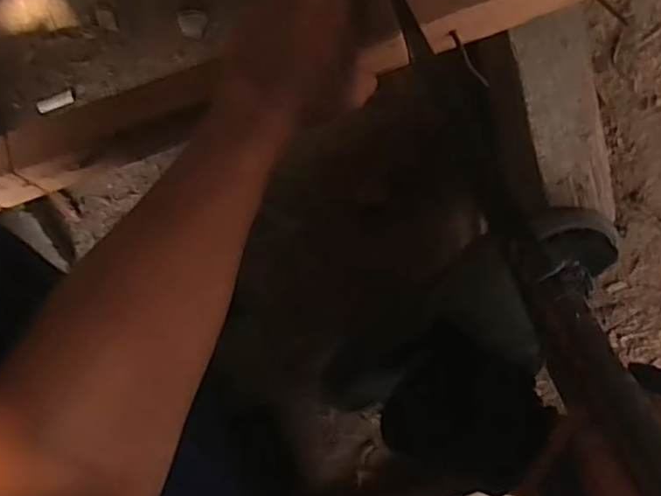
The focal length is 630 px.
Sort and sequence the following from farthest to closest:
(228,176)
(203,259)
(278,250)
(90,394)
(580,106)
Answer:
(278,250) > (580,106) > (228,176) > (203,259) > (90,394)

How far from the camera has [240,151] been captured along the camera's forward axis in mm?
324

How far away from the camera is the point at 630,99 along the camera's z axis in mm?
551

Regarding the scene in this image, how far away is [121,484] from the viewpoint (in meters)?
0.20

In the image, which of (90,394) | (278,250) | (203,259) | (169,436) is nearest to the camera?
(90,394)

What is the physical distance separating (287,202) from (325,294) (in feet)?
0.28

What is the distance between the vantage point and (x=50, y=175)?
17.78 inches

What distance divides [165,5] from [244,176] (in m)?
0.28

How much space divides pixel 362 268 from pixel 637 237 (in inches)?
9.97

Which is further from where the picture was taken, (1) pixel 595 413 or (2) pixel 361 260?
(2) pixel 361 260

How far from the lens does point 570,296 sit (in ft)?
0.90

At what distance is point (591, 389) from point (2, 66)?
521 mm

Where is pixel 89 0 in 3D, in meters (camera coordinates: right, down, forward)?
(-0.195, -0.201, 0.535)

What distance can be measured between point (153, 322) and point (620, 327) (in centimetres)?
45.7

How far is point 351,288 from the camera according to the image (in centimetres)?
54.1

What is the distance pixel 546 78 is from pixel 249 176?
24.2cm

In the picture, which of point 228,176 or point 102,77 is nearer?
point 228,176

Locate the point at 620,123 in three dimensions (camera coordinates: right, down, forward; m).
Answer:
(0.262, -0.112, 0.555)

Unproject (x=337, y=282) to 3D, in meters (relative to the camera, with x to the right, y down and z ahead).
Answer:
(0.007, 0.030, 0.540)

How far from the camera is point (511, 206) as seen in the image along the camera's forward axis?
0.52m

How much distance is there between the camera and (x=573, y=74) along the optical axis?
17.29 inches

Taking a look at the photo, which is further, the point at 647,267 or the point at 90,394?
the point at 647,267

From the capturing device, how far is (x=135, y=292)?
9.78 inches
